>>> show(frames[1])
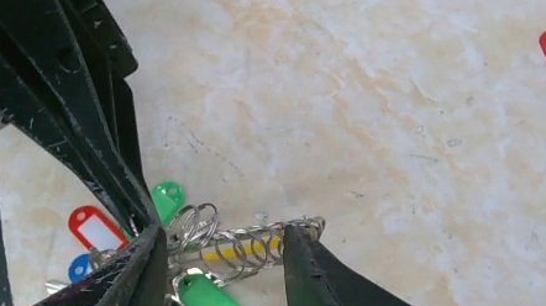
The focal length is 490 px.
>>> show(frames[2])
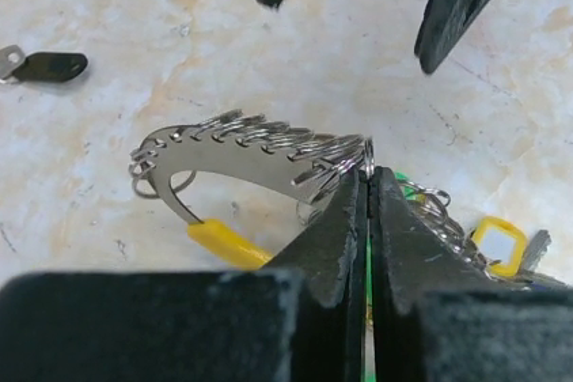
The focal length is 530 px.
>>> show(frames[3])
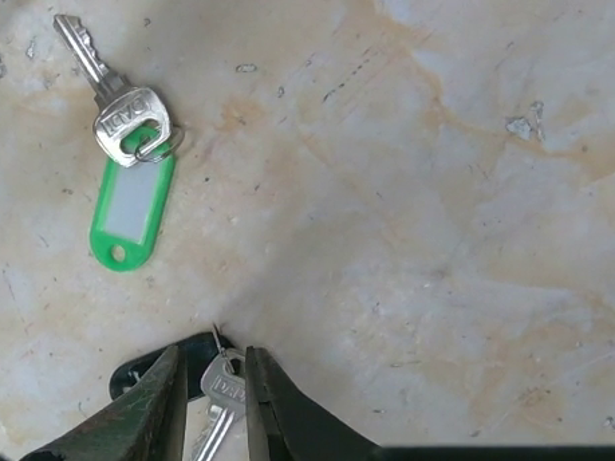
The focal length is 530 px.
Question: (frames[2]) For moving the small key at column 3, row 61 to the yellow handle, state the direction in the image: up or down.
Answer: Down

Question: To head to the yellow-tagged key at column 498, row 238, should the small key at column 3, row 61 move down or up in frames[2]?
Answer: Down

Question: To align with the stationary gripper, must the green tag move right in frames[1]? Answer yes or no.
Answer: Yes

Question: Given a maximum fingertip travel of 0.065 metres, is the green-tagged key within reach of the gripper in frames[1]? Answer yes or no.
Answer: No

